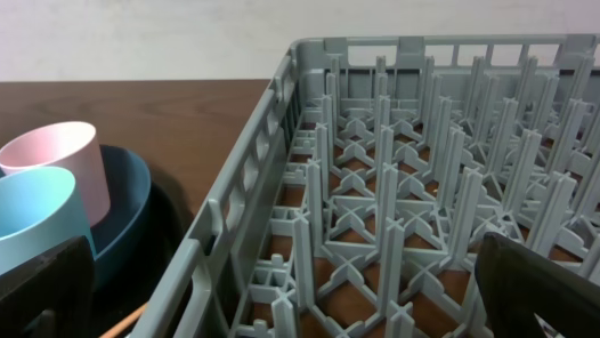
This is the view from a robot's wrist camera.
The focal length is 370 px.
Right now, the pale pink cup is 30.2cm from the gripper tips.
